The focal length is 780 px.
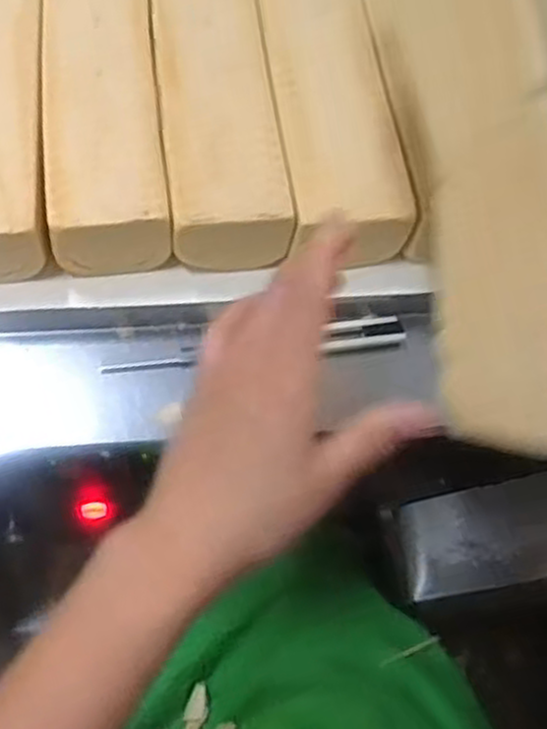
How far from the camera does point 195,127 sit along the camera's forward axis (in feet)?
1.710

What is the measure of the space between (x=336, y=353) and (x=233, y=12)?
0.892ft

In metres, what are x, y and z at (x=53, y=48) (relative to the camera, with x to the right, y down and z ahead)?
(-0.155, -0.221, 0.537)

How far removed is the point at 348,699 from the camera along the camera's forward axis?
0.562 m

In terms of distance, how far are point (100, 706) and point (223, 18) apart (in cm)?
47.5

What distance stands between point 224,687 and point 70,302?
0.316 meters

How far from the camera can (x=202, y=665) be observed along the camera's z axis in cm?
60.8

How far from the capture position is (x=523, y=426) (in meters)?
0.318

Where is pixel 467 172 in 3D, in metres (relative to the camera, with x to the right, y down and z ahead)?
(0.075, -0.075, 0.319)

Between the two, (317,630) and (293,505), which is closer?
(293,505)

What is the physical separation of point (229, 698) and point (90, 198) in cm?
38.2

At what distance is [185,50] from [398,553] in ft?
1.388

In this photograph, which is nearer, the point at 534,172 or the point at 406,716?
the point at 534,172

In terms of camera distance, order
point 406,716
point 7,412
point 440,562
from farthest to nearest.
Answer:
point 440,562
point 406,716
point 7,412

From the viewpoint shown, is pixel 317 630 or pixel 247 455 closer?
pixel 247 455

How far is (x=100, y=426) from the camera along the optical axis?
0.514 metres

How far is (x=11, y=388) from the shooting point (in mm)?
502

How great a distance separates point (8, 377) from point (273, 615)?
27.9 centimetres

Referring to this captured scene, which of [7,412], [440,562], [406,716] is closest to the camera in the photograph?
[7,412]

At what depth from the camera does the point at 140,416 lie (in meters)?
0.512

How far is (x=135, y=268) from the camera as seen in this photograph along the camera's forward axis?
51.7 cm

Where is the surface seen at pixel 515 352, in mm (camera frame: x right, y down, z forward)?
(93, -4, 321)

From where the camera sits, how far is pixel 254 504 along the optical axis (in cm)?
31.2
